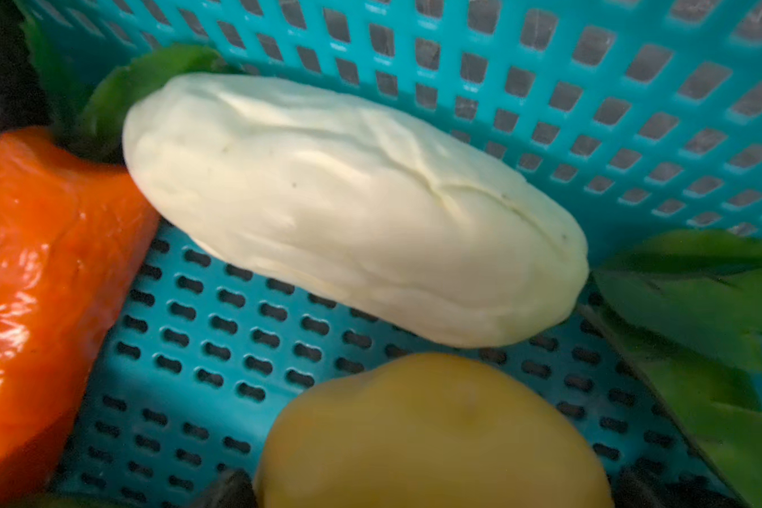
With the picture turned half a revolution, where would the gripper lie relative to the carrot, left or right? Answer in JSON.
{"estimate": "left"}

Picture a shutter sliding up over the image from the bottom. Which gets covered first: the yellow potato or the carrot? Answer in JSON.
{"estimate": "the yellow potato"}

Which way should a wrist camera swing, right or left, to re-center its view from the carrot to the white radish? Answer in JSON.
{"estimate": "right"}

